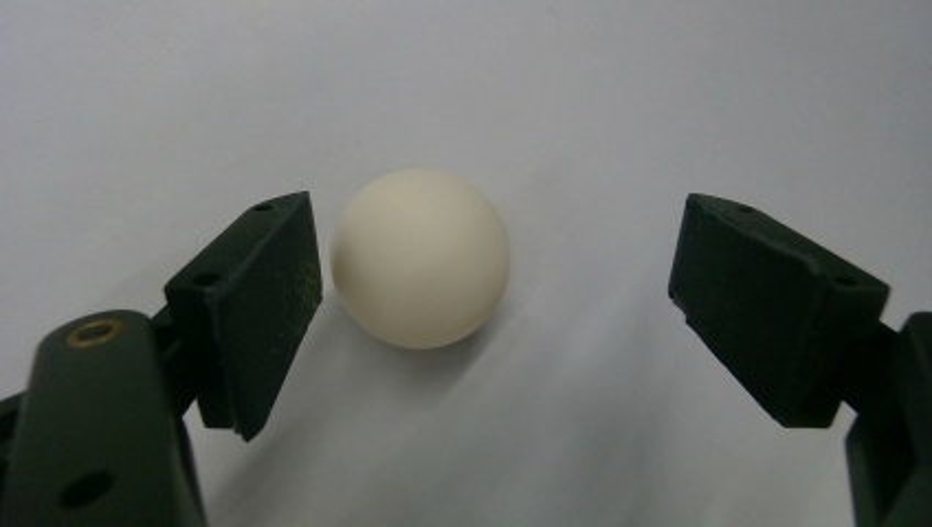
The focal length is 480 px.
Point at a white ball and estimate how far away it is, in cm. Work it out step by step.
Location: (420, 258)
Edge pixels: (330, 259), (508, 259)
Span in pixels = 508 - 330 = 178 px
Actual span ≈ 3.7 cm
Depth = focal length × actual span / span in pixels = 480 × 3.7 / 178 = 10.0 cm
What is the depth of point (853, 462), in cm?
6.7
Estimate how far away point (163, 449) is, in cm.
4.9
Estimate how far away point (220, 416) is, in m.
0.074
